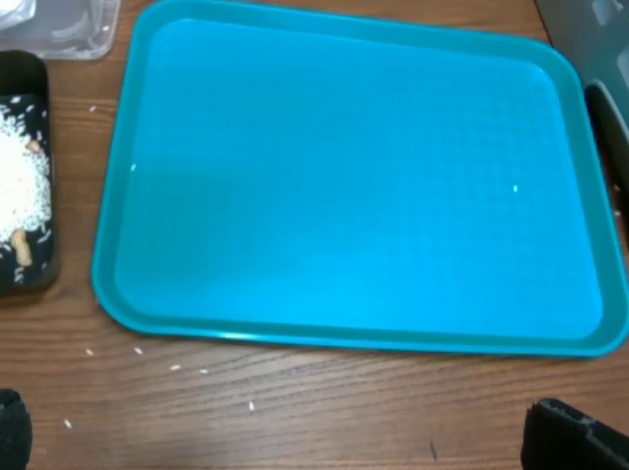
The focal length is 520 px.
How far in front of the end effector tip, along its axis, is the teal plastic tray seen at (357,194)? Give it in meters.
0.322 meters

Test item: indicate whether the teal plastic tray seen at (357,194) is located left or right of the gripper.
right

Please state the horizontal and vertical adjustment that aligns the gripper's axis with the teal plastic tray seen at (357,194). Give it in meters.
right by 0.064 meters, then down by 0.084 meters

